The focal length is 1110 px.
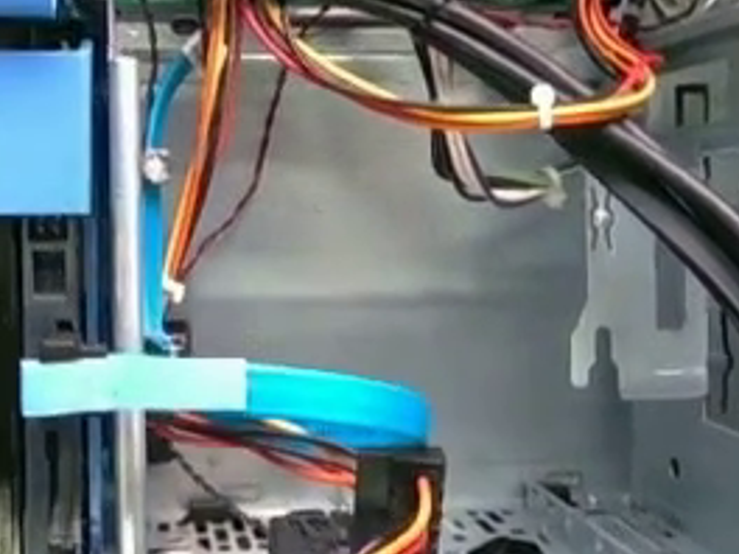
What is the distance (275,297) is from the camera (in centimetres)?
33.8

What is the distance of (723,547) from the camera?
0.299m

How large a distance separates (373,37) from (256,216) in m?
0.065

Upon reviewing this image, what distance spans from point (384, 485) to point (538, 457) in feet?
0.542

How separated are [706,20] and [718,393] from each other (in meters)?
0.100

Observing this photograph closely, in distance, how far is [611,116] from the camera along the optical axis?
0.249 metres

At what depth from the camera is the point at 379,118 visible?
343 millimetres

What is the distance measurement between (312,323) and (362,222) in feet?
0.113

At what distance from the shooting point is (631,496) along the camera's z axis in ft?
1.149

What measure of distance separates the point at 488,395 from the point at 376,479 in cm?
15.6

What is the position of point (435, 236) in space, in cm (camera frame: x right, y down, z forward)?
(2.0, -1.3, 34.8)

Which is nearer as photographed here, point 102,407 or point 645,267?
point 102,407

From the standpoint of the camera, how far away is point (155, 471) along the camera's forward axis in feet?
1.067

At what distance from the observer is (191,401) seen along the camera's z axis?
0.556 feet

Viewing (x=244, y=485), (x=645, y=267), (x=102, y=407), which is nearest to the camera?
(x=102, y=407)

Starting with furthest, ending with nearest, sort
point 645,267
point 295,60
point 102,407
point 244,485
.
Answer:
point 244,485, point 645,267, point 295,60, point 102,407

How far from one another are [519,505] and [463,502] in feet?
0.055

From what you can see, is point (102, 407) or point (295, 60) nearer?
point (102, 407)

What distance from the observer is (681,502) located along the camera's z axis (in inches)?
12.69

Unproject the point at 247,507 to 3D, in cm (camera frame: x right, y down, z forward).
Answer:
(-3.6, 6.6, 32.3)

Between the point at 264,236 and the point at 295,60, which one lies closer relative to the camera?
the point at 295,60

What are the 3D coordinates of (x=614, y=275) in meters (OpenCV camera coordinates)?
(0.063, -0.001, 0.297)

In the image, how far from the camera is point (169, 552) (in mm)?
272
